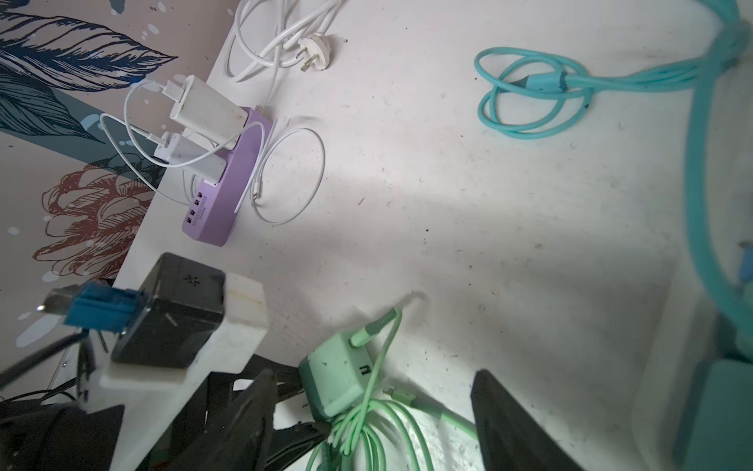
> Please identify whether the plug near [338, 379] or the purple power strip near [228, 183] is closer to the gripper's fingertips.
The plug
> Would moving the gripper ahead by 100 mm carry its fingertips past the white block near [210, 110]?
No
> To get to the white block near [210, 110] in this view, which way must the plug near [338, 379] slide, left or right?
Left
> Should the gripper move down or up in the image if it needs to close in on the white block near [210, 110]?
Up
